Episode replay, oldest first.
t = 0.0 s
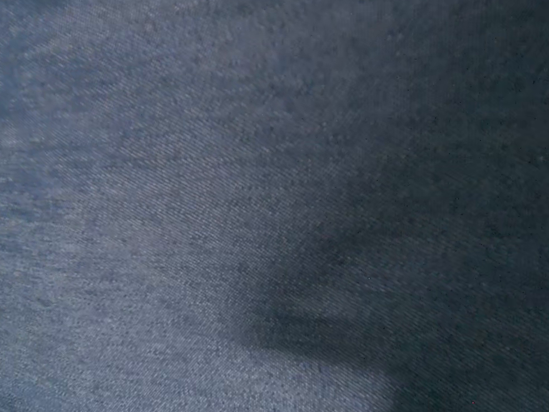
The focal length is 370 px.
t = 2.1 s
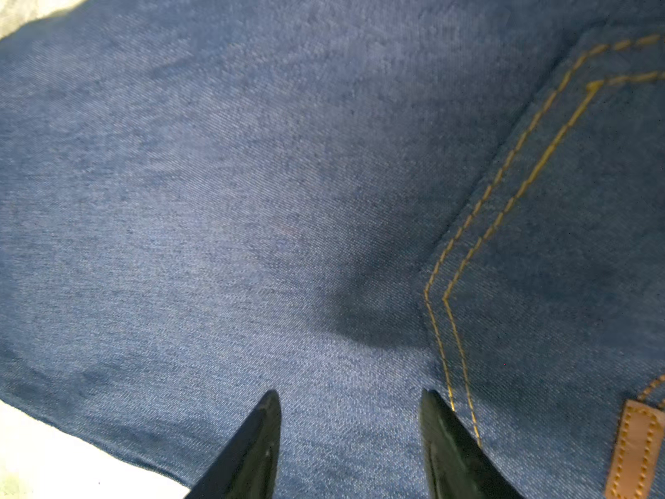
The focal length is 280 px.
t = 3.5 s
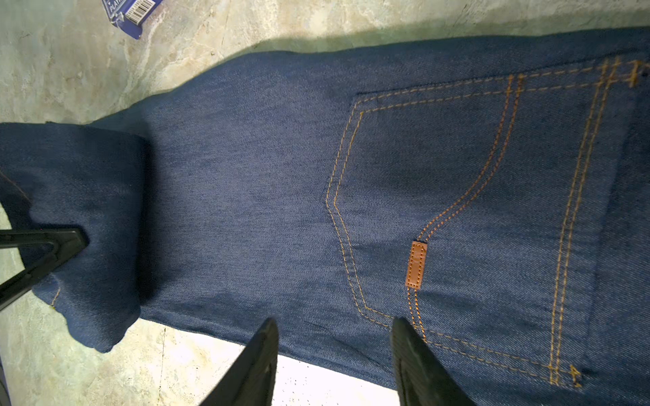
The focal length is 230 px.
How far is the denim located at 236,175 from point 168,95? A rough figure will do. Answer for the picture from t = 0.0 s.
3 cm
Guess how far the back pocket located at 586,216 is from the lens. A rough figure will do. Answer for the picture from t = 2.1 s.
7 cm
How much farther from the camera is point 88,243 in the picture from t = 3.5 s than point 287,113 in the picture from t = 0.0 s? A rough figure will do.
8 cm
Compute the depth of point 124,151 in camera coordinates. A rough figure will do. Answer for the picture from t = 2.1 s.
12 cm
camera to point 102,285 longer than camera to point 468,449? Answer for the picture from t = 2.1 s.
Yes
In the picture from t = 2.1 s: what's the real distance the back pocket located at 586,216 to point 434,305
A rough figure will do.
5 cm
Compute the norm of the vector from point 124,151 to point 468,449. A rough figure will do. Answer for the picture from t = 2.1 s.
16 cm
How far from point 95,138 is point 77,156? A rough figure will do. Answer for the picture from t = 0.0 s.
1 cm
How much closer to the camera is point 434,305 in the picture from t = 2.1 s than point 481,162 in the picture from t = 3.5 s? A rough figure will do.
4 cm
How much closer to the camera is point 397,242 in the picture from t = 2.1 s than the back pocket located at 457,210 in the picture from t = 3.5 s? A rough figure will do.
5 cm
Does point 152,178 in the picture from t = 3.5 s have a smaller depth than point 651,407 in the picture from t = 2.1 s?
No
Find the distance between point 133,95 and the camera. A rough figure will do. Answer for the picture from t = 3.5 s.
24 cm
